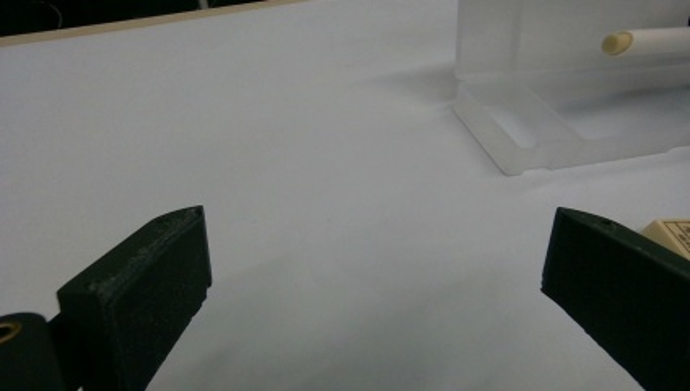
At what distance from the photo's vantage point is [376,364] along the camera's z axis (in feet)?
0.419

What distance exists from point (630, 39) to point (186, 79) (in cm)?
28.3

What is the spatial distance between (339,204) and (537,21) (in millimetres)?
181

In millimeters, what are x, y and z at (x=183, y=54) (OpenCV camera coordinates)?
(-136, -118, 294)

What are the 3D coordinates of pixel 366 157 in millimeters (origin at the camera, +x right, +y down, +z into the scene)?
(13, -23, 208)

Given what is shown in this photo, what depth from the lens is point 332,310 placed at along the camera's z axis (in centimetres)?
14.2

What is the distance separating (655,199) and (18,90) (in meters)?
0.412

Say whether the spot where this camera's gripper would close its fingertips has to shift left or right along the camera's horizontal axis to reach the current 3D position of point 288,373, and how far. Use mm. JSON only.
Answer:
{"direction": "left", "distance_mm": 30}

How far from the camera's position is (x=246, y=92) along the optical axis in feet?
0.834

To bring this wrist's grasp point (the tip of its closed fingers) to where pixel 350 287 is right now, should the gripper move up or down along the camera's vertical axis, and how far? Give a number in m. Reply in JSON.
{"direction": "down", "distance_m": 0.031}

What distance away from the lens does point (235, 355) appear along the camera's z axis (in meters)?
0.129

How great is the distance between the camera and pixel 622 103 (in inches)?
10.09

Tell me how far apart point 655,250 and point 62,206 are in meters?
0.231

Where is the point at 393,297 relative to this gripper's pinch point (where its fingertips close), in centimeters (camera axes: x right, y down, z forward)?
(1.0, 3.5, 3.3)

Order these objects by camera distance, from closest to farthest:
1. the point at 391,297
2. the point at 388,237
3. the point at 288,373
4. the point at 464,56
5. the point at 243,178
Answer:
the point at 288,373 → the point at 391,297 → the point at 388,237 → the point at 243,178 → the point at 464,56

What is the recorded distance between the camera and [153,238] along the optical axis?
0.234 ft

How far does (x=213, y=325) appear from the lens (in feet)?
0.448

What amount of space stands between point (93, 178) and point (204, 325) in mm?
115

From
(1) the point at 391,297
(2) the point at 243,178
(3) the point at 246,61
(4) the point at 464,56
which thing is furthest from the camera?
(3) the point at 246,61

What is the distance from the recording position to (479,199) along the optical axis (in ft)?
0.610

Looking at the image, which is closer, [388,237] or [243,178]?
[388,237]

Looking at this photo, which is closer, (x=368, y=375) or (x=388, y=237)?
(x=368, y=375)

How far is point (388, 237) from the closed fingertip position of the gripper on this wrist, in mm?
56

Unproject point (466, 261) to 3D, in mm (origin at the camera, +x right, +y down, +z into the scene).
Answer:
(54, 30, 159)

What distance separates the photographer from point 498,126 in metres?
0.198

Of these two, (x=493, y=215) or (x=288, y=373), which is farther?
(x=493, y=215)

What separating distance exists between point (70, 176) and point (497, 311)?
224mm
